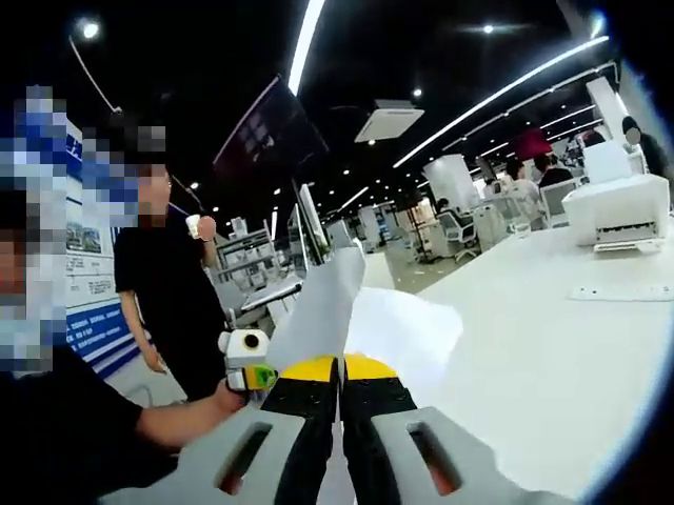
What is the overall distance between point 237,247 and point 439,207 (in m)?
4.300

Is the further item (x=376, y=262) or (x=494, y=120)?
(x=494, y=120)

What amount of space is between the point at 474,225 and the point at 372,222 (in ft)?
7.729

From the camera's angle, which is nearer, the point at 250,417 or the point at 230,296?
the point at 250,417

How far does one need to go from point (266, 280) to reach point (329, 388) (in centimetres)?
482.0

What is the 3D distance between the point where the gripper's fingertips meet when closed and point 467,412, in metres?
0.171

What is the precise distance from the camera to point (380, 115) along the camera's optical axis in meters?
2.531

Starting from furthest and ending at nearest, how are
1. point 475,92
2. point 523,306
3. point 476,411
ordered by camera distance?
1. point 475,92
2. point 523,306
3. point 476,411

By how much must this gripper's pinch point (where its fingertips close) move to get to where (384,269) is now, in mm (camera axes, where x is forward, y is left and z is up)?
(1910, -431, -74)

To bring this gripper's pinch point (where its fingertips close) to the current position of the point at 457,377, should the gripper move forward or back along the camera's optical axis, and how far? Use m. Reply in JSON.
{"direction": "forward", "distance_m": 0.098}

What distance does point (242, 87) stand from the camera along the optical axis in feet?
5.653

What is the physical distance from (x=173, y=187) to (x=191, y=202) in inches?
30.33

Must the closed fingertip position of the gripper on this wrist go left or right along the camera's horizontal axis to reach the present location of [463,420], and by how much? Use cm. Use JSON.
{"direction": "right", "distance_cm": 11.8}

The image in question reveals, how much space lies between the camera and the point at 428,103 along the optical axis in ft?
9.214

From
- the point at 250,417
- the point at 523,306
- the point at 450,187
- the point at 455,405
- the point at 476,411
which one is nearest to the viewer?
the point at 250,417

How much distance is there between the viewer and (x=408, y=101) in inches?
101.38

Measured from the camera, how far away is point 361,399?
68 millimetres

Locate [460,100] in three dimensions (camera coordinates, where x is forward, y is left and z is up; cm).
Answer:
(272.3, -215.9, 273.1)

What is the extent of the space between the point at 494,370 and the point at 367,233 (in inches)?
186.80

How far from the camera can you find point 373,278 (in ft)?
6.622

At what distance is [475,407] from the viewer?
0.161m

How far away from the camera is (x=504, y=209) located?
2.304 meters

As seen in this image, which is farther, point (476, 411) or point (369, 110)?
point (369, 110)

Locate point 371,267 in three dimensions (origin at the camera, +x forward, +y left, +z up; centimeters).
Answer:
(201.9, -30.9, -10.8)

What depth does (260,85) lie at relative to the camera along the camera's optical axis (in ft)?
5.906

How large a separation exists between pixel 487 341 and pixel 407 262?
4675 millimetres

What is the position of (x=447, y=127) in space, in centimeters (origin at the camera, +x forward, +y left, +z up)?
(344.7, -215.4, 252.5)
